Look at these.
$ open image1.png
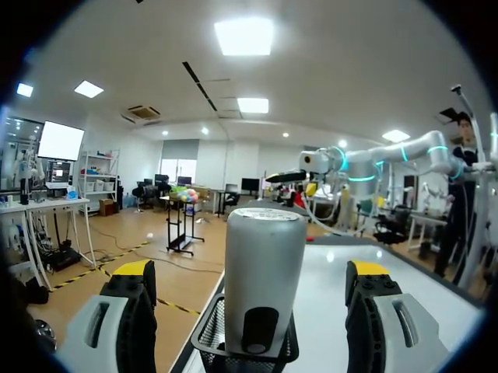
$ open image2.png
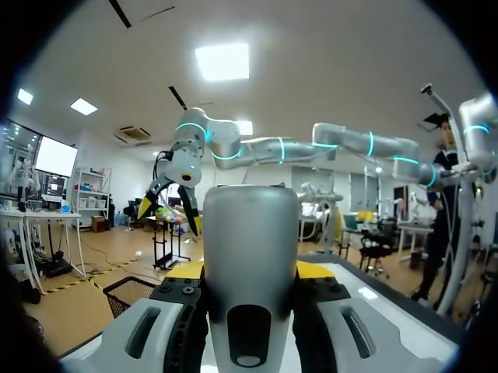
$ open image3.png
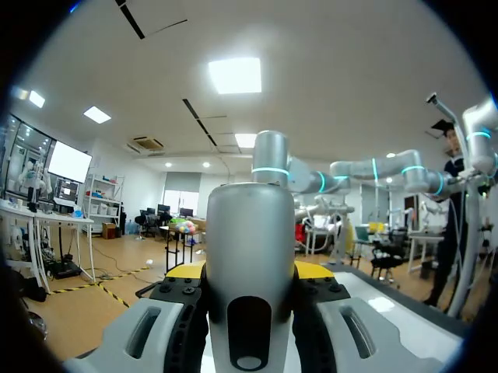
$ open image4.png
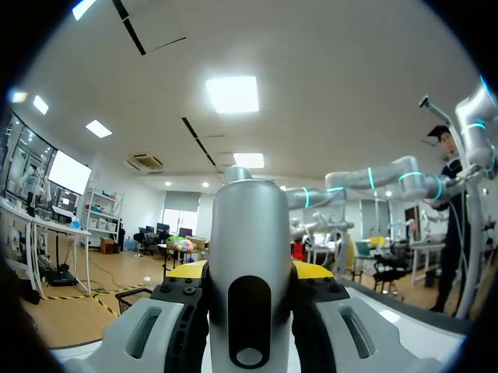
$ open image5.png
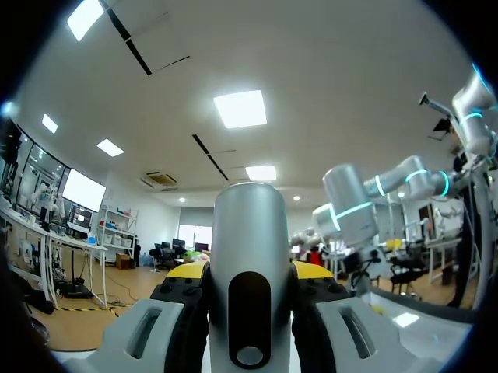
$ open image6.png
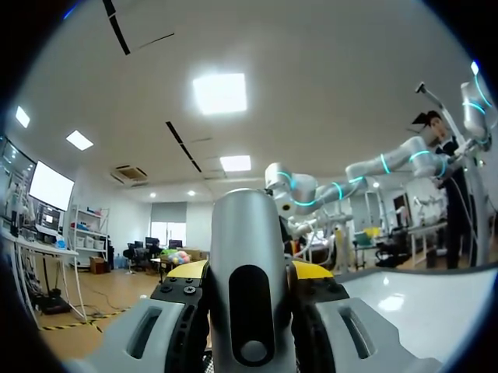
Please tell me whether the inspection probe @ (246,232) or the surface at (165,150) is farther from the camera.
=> the surface at (165,150)
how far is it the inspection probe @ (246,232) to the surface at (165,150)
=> approx. 3.18 metres
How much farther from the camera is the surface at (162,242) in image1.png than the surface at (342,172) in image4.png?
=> 1.52 metres
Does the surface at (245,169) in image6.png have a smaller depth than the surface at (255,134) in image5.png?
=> nope
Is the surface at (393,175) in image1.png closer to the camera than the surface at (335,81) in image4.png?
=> nope
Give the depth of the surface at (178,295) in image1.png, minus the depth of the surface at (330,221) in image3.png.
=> -3.34 metres
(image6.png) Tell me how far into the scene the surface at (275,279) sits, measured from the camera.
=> approx. 0.08 metres
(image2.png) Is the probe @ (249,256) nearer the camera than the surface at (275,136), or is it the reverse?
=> the probe @ (249,256)
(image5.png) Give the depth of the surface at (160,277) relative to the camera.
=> approx. 3.24 metres
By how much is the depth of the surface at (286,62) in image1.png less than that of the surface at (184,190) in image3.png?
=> 3.58 metres
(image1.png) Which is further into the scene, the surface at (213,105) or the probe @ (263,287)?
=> the surface at (213,105)
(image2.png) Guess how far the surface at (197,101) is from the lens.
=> approx. 2.32 metres
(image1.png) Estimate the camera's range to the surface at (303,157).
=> approx. 0.50 metres
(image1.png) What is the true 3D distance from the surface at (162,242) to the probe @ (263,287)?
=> approx. 2.70 metres
